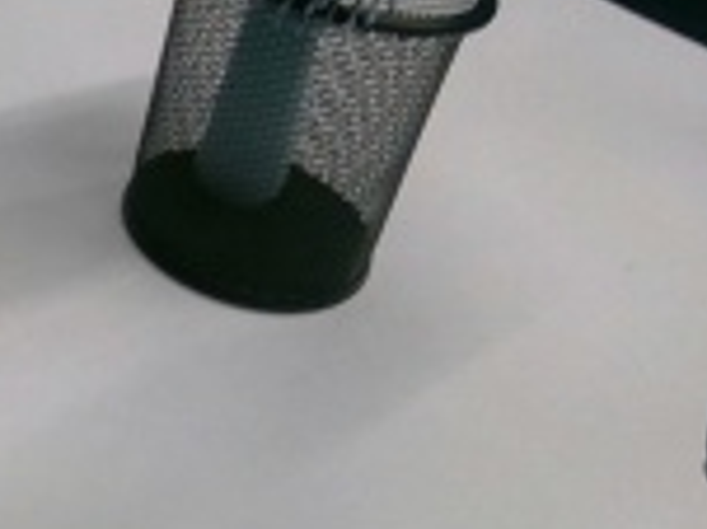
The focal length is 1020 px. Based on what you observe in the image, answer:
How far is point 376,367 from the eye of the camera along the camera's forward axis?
12.06 inches

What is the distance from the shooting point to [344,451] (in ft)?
0.90

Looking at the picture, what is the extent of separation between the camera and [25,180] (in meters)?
0.32

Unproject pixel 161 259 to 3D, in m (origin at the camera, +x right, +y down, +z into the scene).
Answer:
(-0.059, -0.001, 0.306)

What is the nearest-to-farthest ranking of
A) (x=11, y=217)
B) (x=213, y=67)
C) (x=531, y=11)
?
(x=213, y=67)
(x=11, y=217)
(x=531, y=11)

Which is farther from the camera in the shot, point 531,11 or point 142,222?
point 531,11

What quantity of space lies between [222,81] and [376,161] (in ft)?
0.16

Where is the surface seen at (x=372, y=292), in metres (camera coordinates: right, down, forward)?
(0.004, 0.009, 0.335)

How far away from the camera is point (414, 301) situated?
0.34 metres

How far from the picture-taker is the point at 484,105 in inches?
18.80

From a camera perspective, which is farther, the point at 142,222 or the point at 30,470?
the point at 142,222

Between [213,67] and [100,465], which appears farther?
[213,67]

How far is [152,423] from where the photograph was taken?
257 millimetres

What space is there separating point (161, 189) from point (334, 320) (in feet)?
0.22

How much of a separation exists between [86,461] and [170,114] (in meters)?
0.10

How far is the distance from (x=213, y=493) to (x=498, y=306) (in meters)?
0.14

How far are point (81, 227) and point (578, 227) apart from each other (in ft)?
0.65

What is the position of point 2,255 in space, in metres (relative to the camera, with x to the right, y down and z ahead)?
(-0.102, -0.002, 0.285)

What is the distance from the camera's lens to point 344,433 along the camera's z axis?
279 millimetres

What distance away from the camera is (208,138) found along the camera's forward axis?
0.28m

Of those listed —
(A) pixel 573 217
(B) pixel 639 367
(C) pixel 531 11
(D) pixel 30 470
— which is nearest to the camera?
(D) pixel 30 470

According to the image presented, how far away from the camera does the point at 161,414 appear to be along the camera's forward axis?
261 millimetres

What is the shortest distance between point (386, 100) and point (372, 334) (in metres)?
0.08
